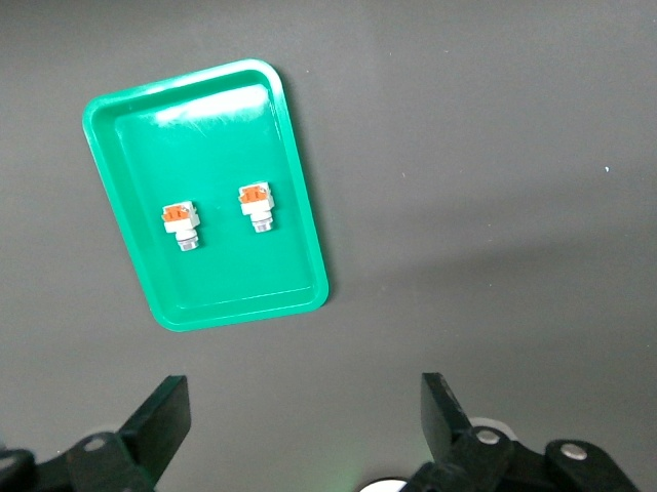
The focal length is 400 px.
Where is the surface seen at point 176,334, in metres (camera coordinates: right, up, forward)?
(-0.243, -0.132, 0.620)

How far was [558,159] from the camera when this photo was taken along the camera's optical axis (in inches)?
19.34

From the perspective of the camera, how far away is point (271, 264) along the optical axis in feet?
1.868

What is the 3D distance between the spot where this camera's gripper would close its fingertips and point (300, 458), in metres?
0.591

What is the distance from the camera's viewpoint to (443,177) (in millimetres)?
511

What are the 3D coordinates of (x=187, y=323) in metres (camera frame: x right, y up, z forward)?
(-0.212, -0.107, 0.583)

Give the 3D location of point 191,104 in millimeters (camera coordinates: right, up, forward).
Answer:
(-181, 189, 510)

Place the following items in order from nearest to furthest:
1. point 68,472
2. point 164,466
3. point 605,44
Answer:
point 68,472 → point 164,466 → point 605,44

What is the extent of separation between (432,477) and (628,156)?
1.807 feet

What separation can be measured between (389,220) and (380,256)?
52 mm

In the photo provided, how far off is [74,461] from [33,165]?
0.601 m

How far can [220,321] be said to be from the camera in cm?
57.8

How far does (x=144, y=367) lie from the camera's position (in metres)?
0.644

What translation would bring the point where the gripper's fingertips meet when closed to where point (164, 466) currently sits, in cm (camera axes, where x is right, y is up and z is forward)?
(-4.3, -0.7, -3.8)

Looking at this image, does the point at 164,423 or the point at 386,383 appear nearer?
the point at 164,423

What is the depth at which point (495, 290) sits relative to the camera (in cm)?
55.4

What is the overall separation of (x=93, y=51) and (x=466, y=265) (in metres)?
0.560

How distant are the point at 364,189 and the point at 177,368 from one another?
0.416 meters

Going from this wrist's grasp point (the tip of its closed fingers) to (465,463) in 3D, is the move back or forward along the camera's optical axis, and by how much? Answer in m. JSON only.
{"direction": "back", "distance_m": 0.070}

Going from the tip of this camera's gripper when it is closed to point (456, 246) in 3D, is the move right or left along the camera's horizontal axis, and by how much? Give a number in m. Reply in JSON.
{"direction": "right", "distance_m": 0.179}

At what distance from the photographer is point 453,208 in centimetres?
52.3

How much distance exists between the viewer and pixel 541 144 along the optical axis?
48.8cm

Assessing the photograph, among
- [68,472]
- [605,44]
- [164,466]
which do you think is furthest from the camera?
[605,44]

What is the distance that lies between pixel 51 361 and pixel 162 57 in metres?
0.522

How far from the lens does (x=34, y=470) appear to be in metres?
0.100

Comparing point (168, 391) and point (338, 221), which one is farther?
point (338, 221)

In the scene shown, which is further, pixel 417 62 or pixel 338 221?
pixel 338 221
